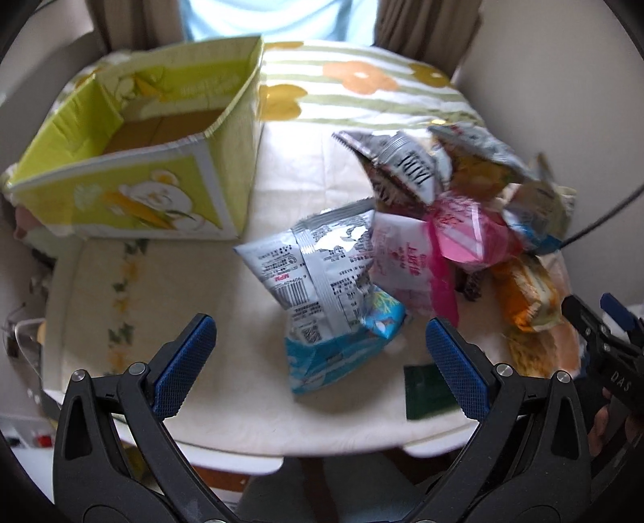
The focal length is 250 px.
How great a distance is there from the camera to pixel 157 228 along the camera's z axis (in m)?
0.195

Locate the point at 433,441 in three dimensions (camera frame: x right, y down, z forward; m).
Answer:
(0.099, 0.174, 0.152)

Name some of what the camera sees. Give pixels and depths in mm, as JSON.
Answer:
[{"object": "empty green box", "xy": [132, 161], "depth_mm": 115}, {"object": "table", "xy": [201, 289], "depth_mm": 208}]

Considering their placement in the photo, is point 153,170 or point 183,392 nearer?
point 183,392

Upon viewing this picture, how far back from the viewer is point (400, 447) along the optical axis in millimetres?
152

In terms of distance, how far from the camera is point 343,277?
155mm

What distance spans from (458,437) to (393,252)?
0.190 metres

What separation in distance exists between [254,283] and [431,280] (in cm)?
14.9

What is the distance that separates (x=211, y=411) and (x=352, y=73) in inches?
39.04

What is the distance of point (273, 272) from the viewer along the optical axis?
0.530 ft

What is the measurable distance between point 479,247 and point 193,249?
0.254 m

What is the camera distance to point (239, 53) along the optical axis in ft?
0.805

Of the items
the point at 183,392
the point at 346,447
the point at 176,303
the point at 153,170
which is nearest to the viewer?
the point at 183,392

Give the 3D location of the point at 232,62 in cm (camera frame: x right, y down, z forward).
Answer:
(-12.4, -25.3, 25.6)

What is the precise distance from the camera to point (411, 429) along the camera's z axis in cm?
16.3

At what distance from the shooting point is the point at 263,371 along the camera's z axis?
0.601 ft

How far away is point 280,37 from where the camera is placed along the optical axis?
3.311 ft

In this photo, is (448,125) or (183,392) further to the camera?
(448,125)
